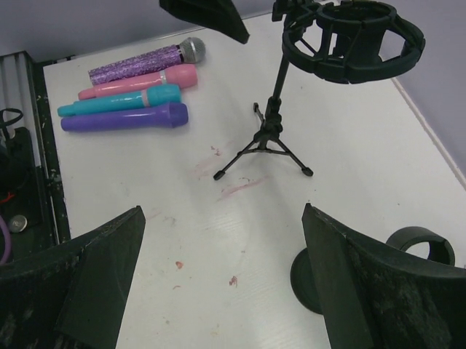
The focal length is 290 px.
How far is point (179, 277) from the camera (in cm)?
46.1
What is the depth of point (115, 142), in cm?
54.2
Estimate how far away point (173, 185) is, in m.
0.516
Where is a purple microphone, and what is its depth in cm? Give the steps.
Location: (190, 51)
Edge pixels: (91, 83), (205, 46)
Size in pixels = sqrt((205 - 91)^2 + (83 - 46)^2) = 120 px
Actual size: about 24.0 cm
Distance = focal length * actual size / size in pixels = 290 * 24.0 / 120 = 58.0 cm
